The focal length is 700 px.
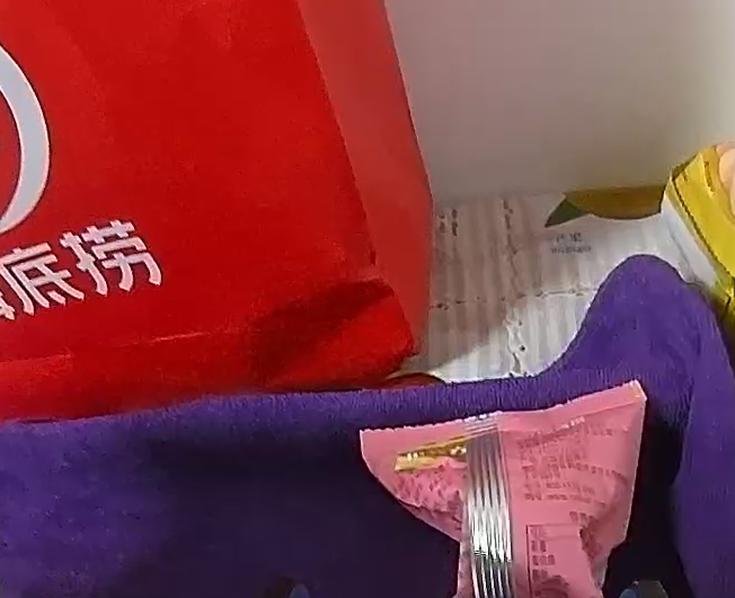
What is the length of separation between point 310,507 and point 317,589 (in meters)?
0.03

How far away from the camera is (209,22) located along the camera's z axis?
0.15 m

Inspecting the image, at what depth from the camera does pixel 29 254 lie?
0.664 feet

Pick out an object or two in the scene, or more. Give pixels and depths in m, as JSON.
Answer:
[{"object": "pink snack packet", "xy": [516, 539], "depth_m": 0.143}, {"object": "purple towel", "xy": [248, 530], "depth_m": 0.222}]

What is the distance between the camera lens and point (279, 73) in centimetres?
16.1

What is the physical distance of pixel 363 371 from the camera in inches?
9.53

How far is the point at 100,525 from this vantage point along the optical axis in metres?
0.24

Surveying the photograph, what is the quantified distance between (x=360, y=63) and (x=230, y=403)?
114 mm

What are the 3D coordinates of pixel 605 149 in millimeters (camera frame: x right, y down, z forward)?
(106, -71, 299)

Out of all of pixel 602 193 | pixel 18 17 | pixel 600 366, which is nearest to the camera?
pixel 18 17

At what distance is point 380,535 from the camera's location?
0.682 feet

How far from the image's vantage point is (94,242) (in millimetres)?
198

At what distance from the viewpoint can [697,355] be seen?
18.3 centimetres

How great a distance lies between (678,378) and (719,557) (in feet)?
0.18

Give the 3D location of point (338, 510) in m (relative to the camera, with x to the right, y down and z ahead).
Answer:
(-0.010, 0.067, 0.215)

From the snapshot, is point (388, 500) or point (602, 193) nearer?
point (388, 500)

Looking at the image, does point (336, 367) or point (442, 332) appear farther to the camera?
point (442, 332)

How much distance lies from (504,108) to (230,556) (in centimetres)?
21.2
